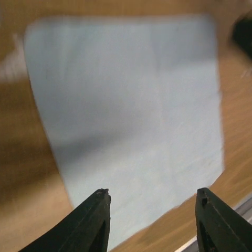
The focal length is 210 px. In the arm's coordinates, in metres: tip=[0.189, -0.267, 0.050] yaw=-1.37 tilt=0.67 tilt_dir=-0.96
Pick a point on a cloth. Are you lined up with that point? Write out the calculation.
Cloth: pixel (126, 104)
Going straight down, the gripper lands at: (112, 171)
Error right in the image ≈ 0.012 m
Error up in the image ≈ 0.042 m
Image right, in the arm's axes = (cos(yaw), sin(yaw)) = (cos(-1.37), sin(-1.37)) = (0.199, -0.980)
Image up, in the arm's axes = (-sin(yaw), cos(yaw)) = (0.980, 0.199)
Move = error right × image right + error up × image up = 0.012 × (0.199, -0.980) + 0.042 × (0.980, 0.199) = (0.044, -0.003) m
Target = tip + move = (0.189, -0.267) + (0.044, -0.003) = (0.233, -0.270) m
Distance to move = √(0.044² + (-0.003)²) = 0.044 m
Lined up (within 0.02 m)? 0.044 ≥ 0.02, so no
